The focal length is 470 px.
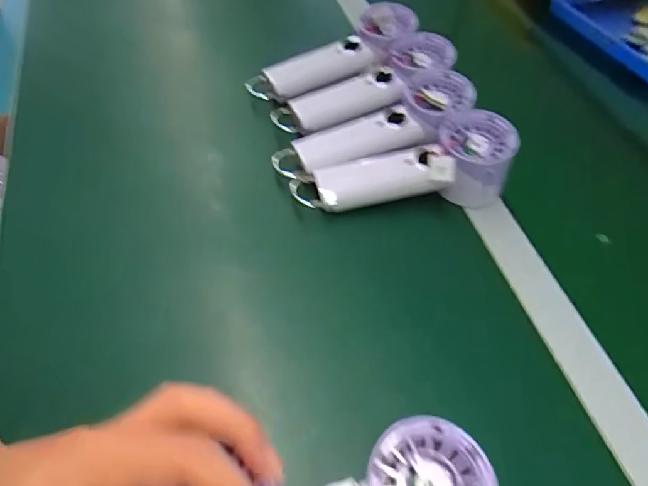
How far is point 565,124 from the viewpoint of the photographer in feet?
1.90

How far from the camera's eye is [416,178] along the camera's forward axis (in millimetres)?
407

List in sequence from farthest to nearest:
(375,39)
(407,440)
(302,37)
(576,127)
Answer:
1. (302,37)
2. (576,127)
3. (375,39)
4. (407,440)

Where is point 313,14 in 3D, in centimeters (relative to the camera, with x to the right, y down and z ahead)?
(-1.9, -42.0, 86.9)

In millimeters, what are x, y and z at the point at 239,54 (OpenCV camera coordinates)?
(-248, -552, 1392)

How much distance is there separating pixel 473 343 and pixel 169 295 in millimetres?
930

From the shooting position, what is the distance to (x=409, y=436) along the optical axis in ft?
0.85

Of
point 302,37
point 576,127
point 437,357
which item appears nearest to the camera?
point 437,357

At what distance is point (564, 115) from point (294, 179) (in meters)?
0.36

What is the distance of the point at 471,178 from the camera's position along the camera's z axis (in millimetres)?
395

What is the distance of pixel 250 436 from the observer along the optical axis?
0.19 m

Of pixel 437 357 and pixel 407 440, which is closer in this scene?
pixel 407 440

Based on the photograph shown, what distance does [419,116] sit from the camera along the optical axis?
42.3 centimetres

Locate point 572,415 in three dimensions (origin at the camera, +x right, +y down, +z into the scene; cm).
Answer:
(22.5, 15.6, 43.0)

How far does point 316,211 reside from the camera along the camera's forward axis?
0.42m

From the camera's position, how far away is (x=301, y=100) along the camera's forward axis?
0.47 metres

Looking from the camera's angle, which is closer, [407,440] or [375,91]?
[407,440]

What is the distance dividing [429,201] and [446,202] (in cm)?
1.6

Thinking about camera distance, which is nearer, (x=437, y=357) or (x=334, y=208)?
(x=334, y=208)

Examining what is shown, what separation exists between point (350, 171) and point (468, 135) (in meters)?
0.10

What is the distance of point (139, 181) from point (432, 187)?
2.06 meters

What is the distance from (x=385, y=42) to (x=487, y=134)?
0.14 metres

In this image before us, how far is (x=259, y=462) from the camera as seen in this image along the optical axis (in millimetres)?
195
